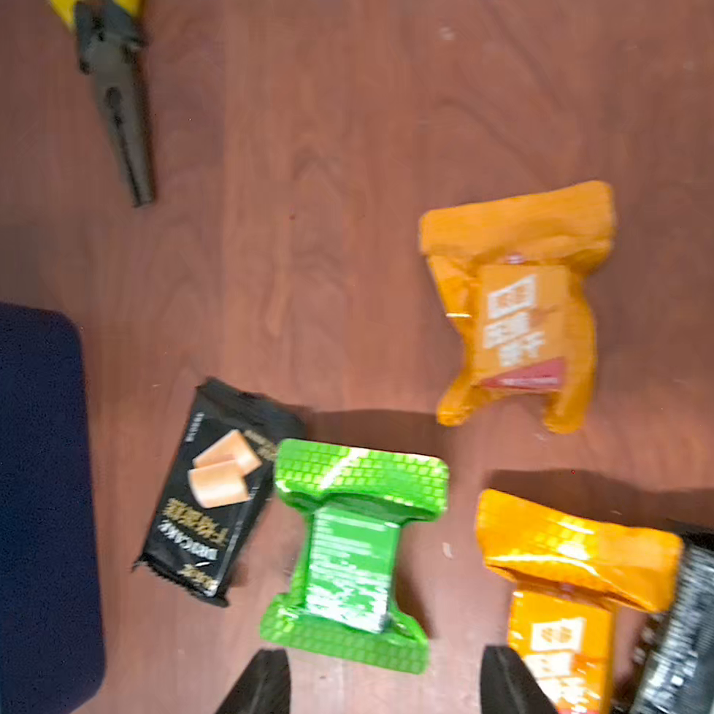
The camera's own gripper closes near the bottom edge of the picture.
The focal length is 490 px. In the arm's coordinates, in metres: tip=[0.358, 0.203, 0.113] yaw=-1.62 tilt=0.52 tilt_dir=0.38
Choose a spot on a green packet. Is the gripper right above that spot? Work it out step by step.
Green packet: pixel (361, 491)
Where the gripper would land: (458, 542)
Gap right in the image ~ -0.036 m
Gap up in the image ~ 0.019 m
Image right, in the arm's axes = (cos(yaw), sin(yaw)) = (cos(-1.62), sin(-1.62)) = (-0.049, -0.999)
Image up, in the arm's axes = (-sin(yaw), cos(yaw)) = (0.999, -0.049)
Move = gap right * image right + gap up * image up = -0.036 * (-0.049, -0.999) + 0.019 * (0.999, -0.049) = (0.021, 0.035) m
New position = tip + move = (0.358, 0.203) + (0.021, 0.035) = (0.379, 0.238) m
Distance to move = sqrt(0.021**2 + 0.035**2) = 0.041 m
Lined up (within 0.02 m)? 0.041 >= 0.02, so no
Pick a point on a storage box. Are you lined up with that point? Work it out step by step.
Storage box: pixel (58, 650)
Where the gripper would land: (458, 542)
Gap right in the image ~ -0.170 m
Gap up in the image ~ -0.049 m
Image right, in the arm's axes = (cos(yaw), sin(yaw)) = (cos(-1.62), sin(-1.62)) = (-0.049, -0.999)
Image up, in the arm's axes = (-sin(yaw), cos(yaw)) = (0.999, -0.049)
Move = gap right * image right + gap up * image up = -0.170 * (-0.049, -0.999) + (-0.049) * (0.999, -0.049) = (-0.041, 0.172) m
New position = tip + move = (0.358, 0.203) + (-0.041, 0.172) = (0.317, 0.375) m
Distance to move = sqrt((-0.041)**2 + 0.172**2) = 0.177 m
Lined up (within 0.02 m)? 0.177 >= 0.02, so no
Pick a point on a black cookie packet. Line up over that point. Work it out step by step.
Black cookie packet: pixel (215, 497)
Where the gripper would land: (458, 542)
Gap right in the image ~ -0.101 m
Gap up in the image ~ 0.014 m
Image right, in the arm's axes = (cos(yaw), sin(yaw)) = (cos(-1.62), sin(-1.62)) = (-0.049, -0.999)
Image up, in the arm's axes = (-sin(yaw), cos(yaw)) = (0.999, -0.049)
Move = gap right * image right + gap up * image up = -0.101 * (-0.049, -0.999) + 0.014 * (0.999, -0.049) = (0.019, 0.100) m
New position = tip + move = (0.358, 0.203) + (0.019, 0.100) = (0.377, 0.303) m
Distance to move = sqrt(0.019**2 + 0.100**2) = 0.102 m
Lined up already (within 0.02 m)? 0.102 >= 0.02, so no
